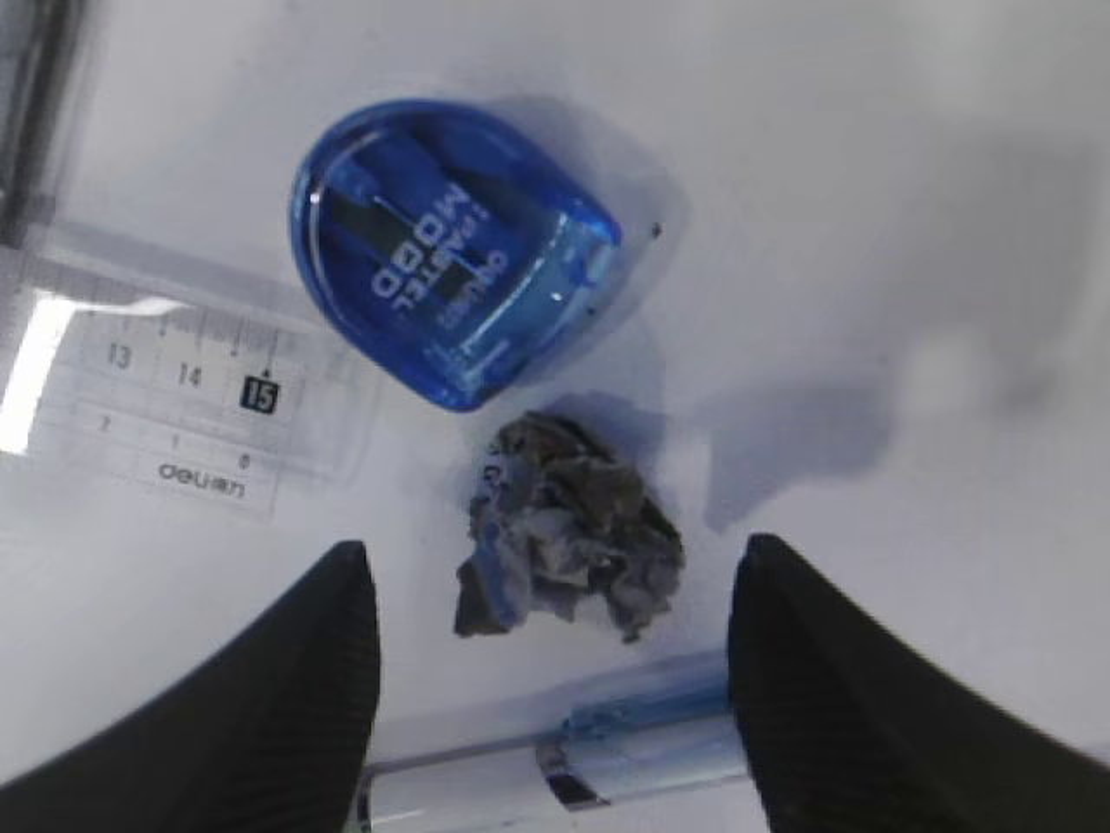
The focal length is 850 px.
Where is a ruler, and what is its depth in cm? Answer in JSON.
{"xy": [158, 408], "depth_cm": 12.6}
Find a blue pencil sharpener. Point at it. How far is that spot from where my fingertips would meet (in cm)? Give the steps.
Where the fingertips would meet: at (549, 563), depth ≈ 12.1 cm
Blue pencil sharpener: at (453, 252), depth ≈ 11.1 cm
Forward = object depth - fingertip depth = 11.1 - 12.1 = -1.0 cm
Right of the fingertips ≈ -1.2 cm
Down from the fingertips ≈ -4.3 cm
Straight-line distance = √(forward² + right² + down²) = √((-1.0)² + (-1.2)² + (-4.3)²) = 4.6 cm
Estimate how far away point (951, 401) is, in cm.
13.5
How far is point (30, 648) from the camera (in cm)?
14.7
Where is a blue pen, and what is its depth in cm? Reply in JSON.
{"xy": [573, 771], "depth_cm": 14.4}
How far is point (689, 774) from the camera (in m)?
0.14
